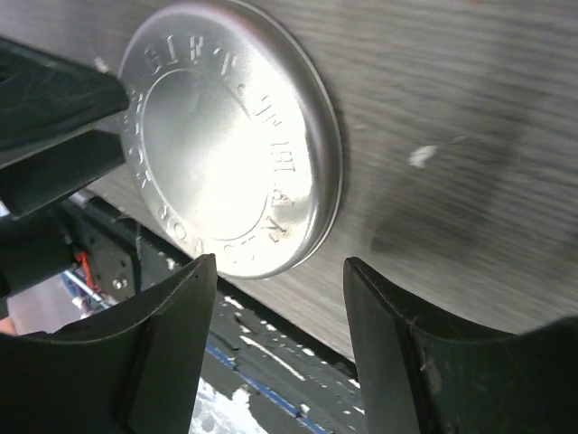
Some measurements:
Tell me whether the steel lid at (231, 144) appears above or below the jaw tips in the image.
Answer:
In the image, the steel lid at (231, 144) is above the jaw tips.
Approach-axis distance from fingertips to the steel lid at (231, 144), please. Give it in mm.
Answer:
Roughly 42 millimeters ahead of the tips.
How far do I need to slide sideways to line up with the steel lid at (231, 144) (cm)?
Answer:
2.1 centimeters left, more or less.
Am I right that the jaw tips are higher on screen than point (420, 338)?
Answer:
Yes.
